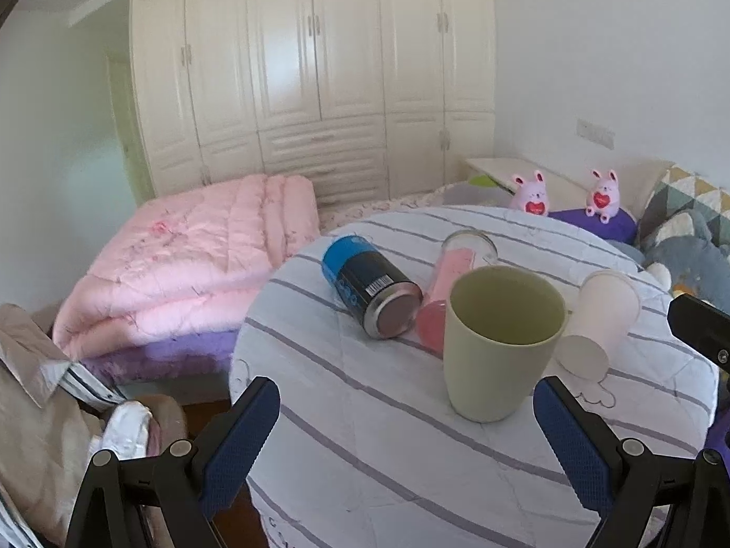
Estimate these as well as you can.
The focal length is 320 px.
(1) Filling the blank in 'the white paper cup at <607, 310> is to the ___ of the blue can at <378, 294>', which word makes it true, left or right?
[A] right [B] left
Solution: A
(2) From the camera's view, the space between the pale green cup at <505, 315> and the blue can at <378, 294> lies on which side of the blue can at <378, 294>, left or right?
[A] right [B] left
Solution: A
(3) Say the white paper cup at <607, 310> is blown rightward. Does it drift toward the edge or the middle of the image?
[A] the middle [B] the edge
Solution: B
